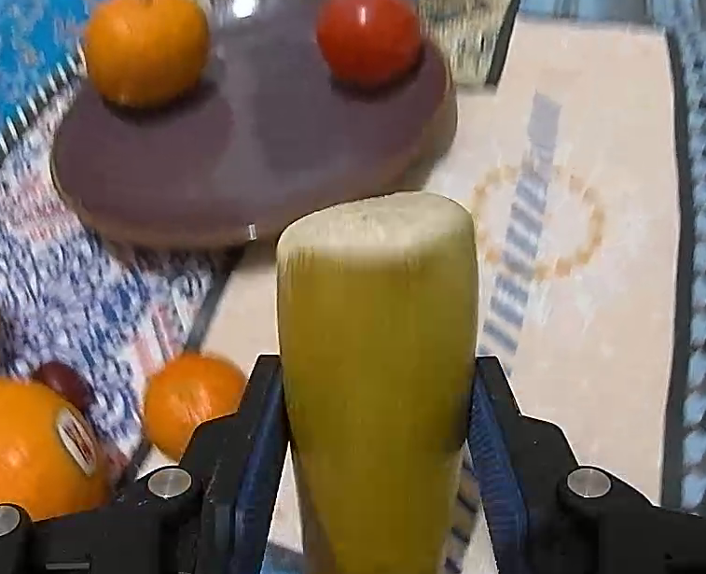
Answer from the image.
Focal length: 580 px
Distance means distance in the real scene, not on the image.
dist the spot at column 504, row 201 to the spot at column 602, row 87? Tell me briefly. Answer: Estimated: 9.3 cm.
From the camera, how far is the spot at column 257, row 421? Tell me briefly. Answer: 9.7 cm.
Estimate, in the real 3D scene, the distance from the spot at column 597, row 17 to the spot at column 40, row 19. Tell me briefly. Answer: approx 38.3 cm
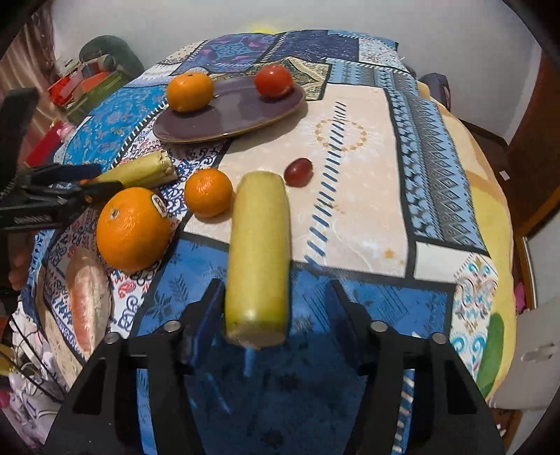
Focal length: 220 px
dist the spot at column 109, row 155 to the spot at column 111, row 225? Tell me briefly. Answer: Estimated: 22.1 cm.
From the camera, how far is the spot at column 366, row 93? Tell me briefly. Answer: 24.2 cm.
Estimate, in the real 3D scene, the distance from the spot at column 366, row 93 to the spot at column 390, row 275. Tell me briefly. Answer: approx 26.0 cm
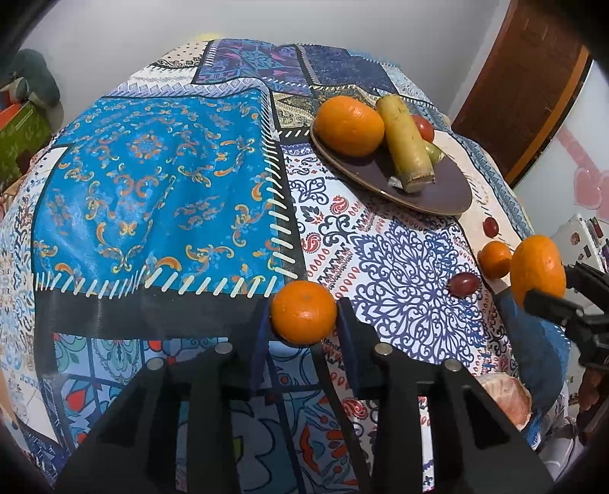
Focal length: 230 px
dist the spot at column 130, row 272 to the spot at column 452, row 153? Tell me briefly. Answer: Estimated: 43.0 cm.
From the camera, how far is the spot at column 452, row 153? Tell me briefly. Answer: 30.4 cm.
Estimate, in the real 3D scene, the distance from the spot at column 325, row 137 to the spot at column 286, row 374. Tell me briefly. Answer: approx 18.8 cm
